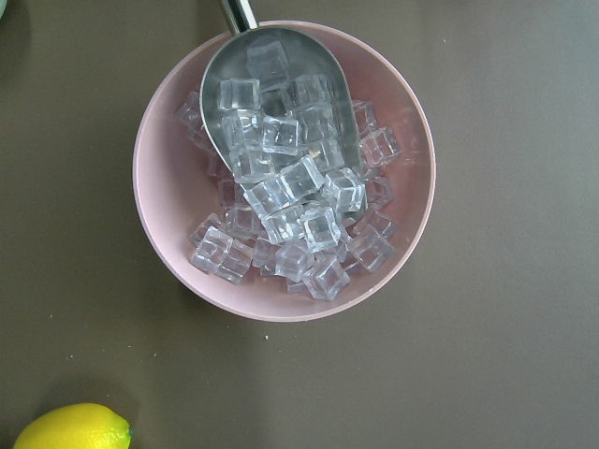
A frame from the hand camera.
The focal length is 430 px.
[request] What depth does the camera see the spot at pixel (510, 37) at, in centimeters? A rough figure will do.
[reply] 39 centimeters
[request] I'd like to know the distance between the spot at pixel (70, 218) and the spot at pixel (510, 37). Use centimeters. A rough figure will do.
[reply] 43 centimeters
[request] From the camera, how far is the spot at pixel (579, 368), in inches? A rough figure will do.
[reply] 15 inches
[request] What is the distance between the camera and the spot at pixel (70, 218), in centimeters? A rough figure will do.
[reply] 38 centimeters
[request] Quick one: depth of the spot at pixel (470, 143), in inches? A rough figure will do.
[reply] 15 inches
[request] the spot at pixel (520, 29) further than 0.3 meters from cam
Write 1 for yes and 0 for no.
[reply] 1
